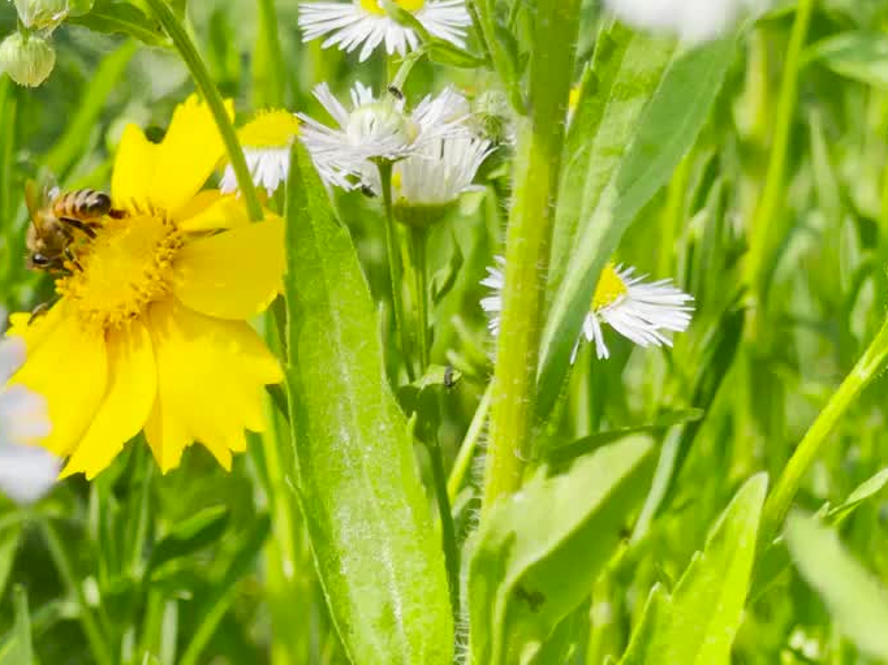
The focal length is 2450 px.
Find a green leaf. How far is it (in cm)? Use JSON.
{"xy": [620, 168], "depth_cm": 24.1}
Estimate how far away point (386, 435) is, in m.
0.247
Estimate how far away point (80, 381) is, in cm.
29.4
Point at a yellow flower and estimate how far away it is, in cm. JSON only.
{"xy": [159, 312], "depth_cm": 30.1}
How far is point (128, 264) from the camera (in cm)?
30.2
